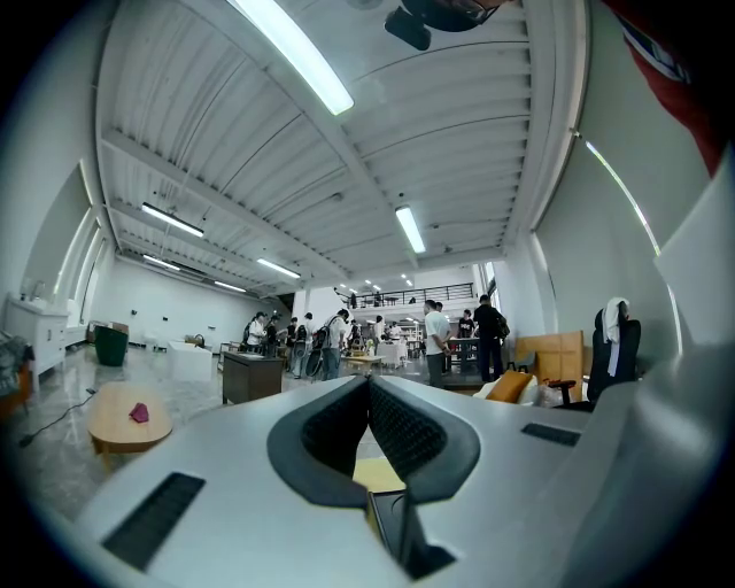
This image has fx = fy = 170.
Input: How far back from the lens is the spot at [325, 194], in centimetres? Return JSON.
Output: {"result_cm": 234.5}
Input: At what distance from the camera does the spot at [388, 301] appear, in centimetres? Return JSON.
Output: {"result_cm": 475.3}
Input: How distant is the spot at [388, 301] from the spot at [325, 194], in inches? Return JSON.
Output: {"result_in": 125.1}
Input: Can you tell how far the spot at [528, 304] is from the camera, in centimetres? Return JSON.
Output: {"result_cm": 237.8}
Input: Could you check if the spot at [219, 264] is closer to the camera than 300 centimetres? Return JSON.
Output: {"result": false}
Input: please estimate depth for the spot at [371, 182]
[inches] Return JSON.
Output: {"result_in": 80.1}
